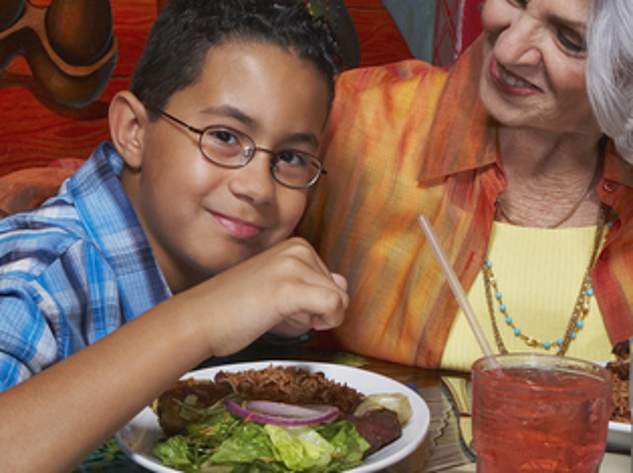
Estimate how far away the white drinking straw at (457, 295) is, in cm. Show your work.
Endpoints: (420, 216), (492, 361)
Real span ≈ 17.6 cm
Span in pixels = √((492 - 420)² + (361 - 216)²) = 162 px
Focal length ≈ 990 px
Distance from the camera = focal length · real span / span in pixels = 990 · 17.6 / 162 = 107.6 cm
